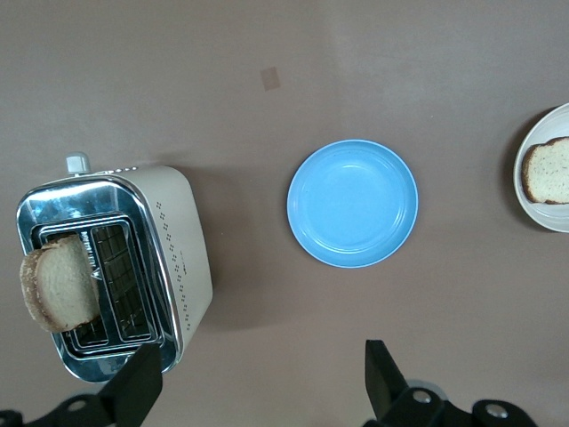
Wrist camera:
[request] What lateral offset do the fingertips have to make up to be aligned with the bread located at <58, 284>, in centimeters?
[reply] left: 24 cm
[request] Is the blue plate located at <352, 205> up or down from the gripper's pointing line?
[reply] up
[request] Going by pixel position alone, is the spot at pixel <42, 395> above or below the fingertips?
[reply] below
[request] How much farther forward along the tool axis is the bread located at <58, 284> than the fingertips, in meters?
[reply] ~0.20 m
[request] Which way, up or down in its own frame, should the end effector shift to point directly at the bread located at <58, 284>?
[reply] down
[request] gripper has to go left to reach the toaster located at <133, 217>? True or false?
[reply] true
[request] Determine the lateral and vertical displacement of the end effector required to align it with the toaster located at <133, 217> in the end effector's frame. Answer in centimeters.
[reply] left: 16 cm, up: 4 cm
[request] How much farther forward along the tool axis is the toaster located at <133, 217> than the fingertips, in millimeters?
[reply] ~213 mm
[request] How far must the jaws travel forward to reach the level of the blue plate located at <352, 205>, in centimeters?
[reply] ~38 cm
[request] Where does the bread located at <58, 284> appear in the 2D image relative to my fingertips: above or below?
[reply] above
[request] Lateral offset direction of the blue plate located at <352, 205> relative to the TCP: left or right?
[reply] right
